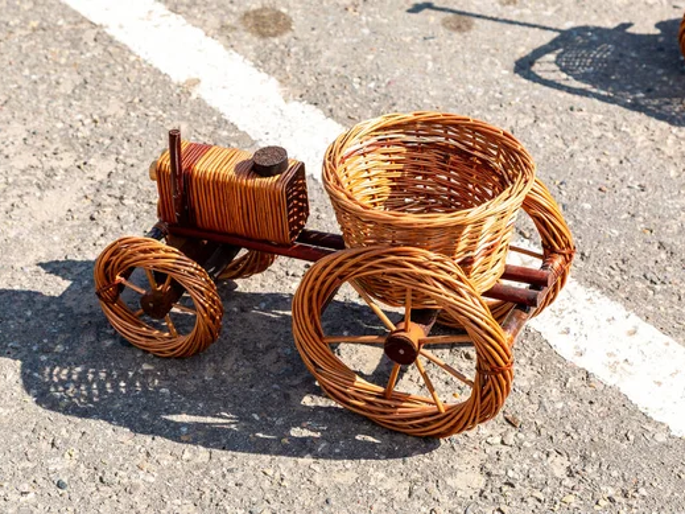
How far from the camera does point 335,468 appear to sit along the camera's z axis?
318 cm

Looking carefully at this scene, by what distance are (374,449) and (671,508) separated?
920mm

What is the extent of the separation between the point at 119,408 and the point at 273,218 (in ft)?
2.69

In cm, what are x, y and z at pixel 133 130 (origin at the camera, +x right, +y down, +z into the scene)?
(-96, -58, 465)

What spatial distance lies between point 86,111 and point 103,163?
0.42 meters

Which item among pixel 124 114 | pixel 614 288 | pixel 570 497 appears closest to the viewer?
pixel 570 497

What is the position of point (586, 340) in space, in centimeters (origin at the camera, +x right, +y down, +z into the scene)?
(88, 30, 366)

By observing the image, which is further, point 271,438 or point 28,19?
point 28,19

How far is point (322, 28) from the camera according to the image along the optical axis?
5.30 meters

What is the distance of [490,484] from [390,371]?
574 millimetres

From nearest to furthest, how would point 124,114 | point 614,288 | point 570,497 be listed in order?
1. point 570,497
2. point 614,288
3. point 124,114

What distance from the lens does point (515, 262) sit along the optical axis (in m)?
3.97

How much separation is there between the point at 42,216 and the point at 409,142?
5.35ft

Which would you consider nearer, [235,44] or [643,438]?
[643,438]

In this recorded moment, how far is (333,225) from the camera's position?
418 cm

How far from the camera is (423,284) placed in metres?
2.89

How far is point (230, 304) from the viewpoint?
3792 millimetres

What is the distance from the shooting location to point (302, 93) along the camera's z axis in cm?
487

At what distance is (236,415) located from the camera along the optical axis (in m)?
3.34

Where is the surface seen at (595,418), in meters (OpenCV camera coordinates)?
(0.84, 0.53, 3.37)

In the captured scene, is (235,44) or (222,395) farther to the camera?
(235,44)

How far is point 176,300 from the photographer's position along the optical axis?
341 cm

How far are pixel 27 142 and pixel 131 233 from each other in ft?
2.75
